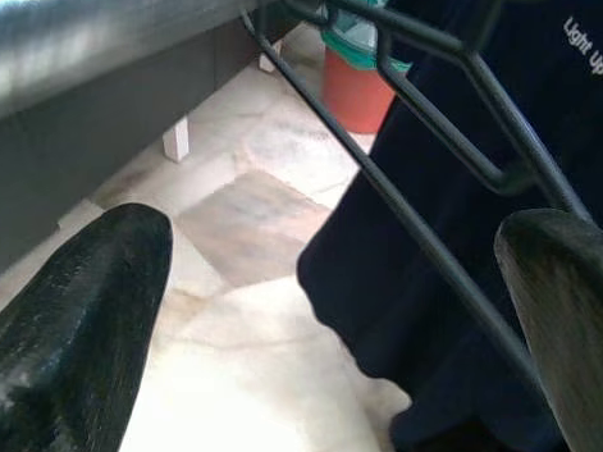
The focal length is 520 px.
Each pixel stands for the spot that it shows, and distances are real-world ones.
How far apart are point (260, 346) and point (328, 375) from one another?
128 millimetres

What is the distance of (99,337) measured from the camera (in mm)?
66

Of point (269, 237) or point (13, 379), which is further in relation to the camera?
point (269, 237)

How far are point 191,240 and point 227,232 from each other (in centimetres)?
7.3

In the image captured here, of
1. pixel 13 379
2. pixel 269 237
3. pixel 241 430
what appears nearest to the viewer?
pixel 13 379

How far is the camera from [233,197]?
3.632 feet

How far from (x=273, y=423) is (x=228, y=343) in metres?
0.153

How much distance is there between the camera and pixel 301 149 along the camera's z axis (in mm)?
1217

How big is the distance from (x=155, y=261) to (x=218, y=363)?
2.788 ft

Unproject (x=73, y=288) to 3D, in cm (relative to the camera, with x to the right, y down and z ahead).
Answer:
(-2.9, 0.8, 6.7)

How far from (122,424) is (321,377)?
86.4 cm

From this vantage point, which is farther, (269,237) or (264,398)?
(269,237)

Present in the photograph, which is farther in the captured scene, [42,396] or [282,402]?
[282,402]

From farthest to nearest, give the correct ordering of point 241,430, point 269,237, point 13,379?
point 269,237, point 241,430, point 13,379

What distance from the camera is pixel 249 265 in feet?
3.331

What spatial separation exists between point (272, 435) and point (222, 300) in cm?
25.1

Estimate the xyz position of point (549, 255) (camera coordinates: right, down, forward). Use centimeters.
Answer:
(3.9, 0.5, 8.2)

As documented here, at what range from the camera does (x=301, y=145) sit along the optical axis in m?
1.222

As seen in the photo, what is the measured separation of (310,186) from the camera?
1.155m

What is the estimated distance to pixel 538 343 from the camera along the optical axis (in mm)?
89

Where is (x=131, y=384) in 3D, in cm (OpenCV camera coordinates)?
(-2.7, 2.5, 8.2)

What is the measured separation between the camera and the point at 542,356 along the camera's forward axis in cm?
8.8

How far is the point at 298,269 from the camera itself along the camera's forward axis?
868mm
